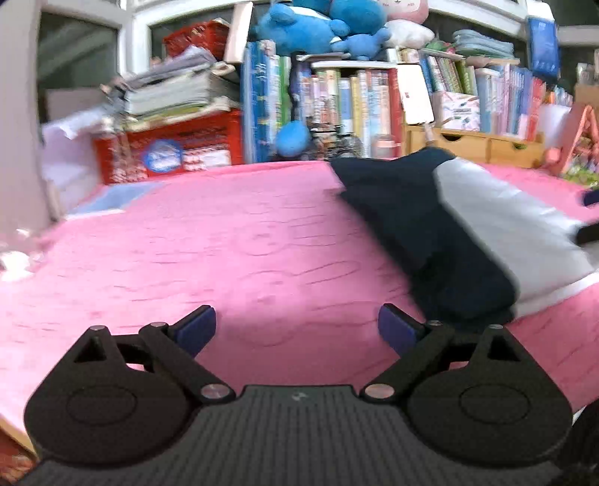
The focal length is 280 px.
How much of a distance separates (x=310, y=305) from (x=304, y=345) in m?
0.037

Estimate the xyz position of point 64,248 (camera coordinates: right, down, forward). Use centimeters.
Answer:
(-33.6, 0.6, 29.9)

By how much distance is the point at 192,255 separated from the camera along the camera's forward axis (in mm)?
261

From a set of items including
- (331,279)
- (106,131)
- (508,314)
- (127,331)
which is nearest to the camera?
(508,314)

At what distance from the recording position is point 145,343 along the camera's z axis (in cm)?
8.0

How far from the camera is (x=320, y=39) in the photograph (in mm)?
494

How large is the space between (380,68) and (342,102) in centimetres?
12.5

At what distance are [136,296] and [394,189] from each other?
0.249 m

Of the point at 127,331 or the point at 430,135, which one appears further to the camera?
the point at 430,135

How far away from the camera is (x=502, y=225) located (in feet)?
0.644

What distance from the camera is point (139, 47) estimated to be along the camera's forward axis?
0.585m

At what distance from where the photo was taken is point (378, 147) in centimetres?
58.9

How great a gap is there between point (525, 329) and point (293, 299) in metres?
0.169

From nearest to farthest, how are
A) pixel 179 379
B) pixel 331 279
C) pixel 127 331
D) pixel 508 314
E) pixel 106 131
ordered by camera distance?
pixel 179 379 < pixel 508 314 < pixel 127 331 < pixel 331 279 < pixel 106 131

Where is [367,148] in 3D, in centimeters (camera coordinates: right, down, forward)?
(15.9, -22.2, 61.3)

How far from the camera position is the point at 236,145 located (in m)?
0.546

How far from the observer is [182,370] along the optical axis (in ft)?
0.222

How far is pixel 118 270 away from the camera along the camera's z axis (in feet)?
0.787

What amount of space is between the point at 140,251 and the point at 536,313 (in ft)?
1.227

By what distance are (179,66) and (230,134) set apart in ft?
0.614

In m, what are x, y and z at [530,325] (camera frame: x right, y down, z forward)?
(0.162, 0.056, 0.141)

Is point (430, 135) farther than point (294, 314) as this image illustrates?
Yes

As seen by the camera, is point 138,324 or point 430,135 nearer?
point 138,324
